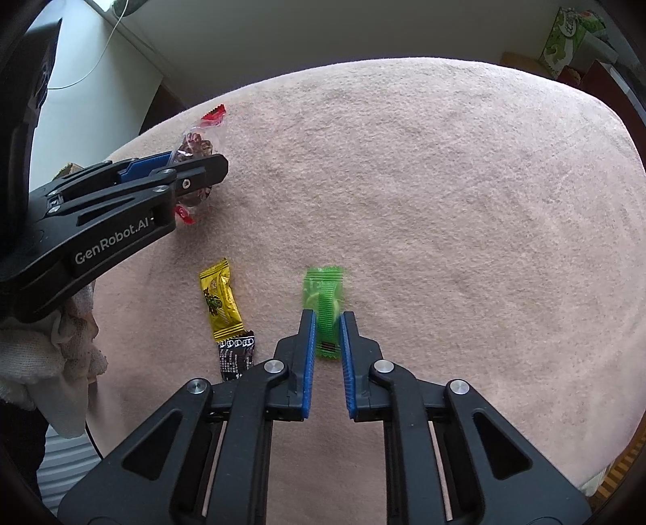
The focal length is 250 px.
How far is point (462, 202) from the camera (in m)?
0.122
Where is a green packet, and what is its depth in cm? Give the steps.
Pixel: (321, 283)
Endpoints: (322, 356), (323, 267)
Size in the image = √((323 - 322)² + (356 - 267)²) = 89 px
Real size ≈ 4.8 cm
Distance from the camera = focal length · real size / size in the image = 250 · 4.8 / 89 = 13.5 cm
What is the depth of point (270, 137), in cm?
15.7
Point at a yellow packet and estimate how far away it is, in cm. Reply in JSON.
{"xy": [225, 318], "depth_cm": 13.5}
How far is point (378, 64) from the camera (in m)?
0.149
